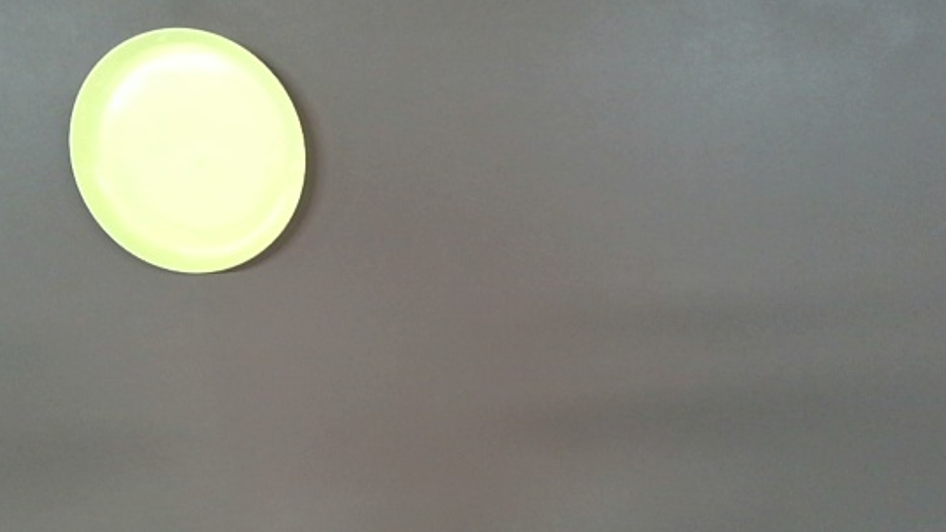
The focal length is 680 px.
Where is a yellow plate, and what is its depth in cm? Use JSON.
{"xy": [186, 148], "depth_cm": 54.8}
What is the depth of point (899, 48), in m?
0.532
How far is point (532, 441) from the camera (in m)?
0.633
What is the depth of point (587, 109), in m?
0.545
